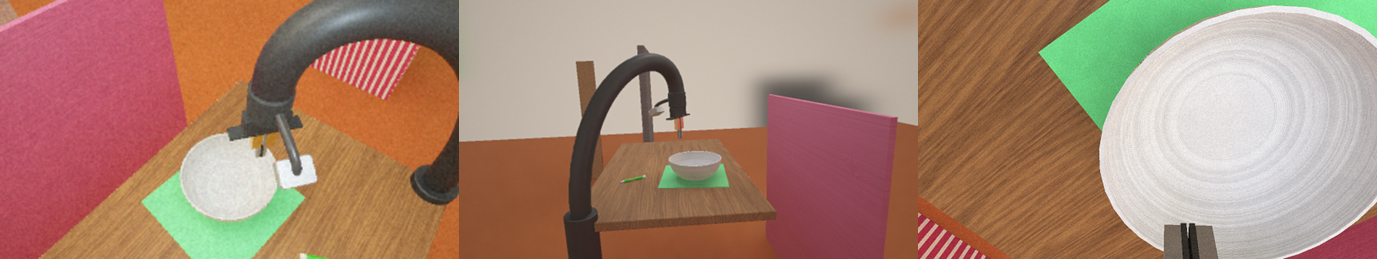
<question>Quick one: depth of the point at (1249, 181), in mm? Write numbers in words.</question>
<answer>Two hundred eighty-three millimetres.</answer>
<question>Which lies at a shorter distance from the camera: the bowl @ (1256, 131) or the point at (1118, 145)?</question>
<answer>The point at (1118, 145).</answer>
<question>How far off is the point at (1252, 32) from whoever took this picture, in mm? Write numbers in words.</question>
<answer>Two hundred eight millimetres.</answer>
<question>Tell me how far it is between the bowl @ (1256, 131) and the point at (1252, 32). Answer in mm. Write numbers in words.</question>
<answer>Ninety-six millimetres.</answer>
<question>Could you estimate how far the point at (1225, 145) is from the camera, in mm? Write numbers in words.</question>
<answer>Two hundred seventy-eight millimetres.</answer>
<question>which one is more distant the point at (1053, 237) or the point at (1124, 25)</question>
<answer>The point at (1053, 237).</answer>
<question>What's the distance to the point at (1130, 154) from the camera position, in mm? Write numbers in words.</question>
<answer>Two hundred forty-eight millimetres.</answer>
